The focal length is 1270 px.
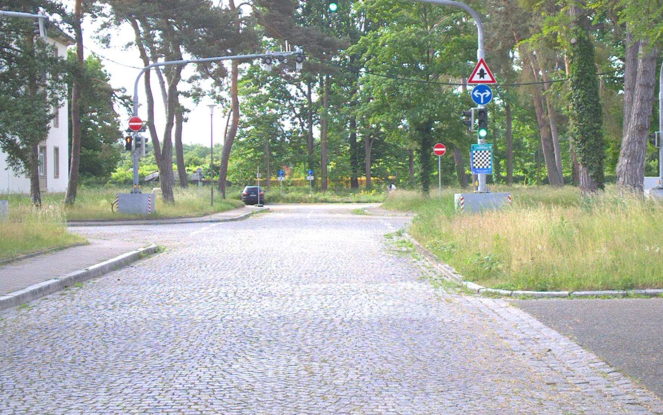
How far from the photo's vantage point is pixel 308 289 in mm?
17517

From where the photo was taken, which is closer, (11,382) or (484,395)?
(484,395)

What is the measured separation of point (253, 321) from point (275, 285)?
4657 mm

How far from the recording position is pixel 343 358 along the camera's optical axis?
10843 mm

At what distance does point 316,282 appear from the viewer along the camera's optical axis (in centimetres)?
1904

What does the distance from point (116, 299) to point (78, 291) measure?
7.32 feet

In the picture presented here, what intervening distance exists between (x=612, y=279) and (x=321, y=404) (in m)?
9.29

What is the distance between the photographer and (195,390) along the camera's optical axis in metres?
9.20

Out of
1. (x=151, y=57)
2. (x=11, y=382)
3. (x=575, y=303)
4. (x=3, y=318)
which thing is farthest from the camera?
(x=151, y=57)

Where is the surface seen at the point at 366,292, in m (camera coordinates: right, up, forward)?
(0.47, -1.13, 17.20)

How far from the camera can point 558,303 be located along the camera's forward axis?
53.3 feet

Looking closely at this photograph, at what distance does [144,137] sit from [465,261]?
1440 inches

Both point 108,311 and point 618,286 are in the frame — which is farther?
point 618,286

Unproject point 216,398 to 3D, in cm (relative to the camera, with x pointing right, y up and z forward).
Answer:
(-80, -131, 882)

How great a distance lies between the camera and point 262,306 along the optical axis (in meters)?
15.3

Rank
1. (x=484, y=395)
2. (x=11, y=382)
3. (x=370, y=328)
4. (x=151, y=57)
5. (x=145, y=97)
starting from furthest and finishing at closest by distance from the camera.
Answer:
(x=145, y=97) > (x=151, y=57) > (x=370, y=328) > (x=11, y=382) > (x=484, y=395)

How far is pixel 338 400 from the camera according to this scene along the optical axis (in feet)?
28.8

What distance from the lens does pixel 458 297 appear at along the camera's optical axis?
55.9 feet

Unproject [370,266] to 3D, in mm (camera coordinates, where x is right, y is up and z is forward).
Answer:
(698, -1045, 22791)

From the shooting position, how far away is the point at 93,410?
850 cm

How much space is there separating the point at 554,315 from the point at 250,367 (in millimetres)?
5494

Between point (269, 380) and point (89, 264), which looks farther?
point (89, 264)

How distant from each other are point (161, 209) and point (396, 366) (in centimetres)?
4325
